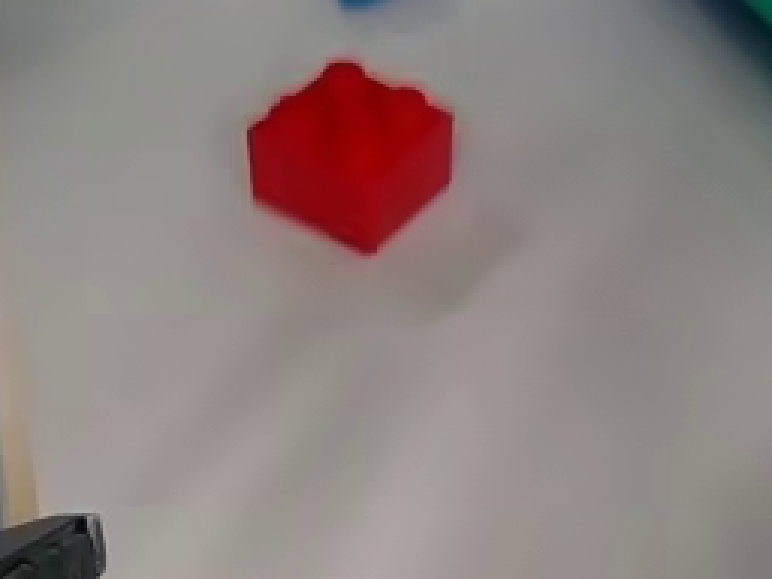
- breadth of the red block at (348, 155) (centimetres): 4.0
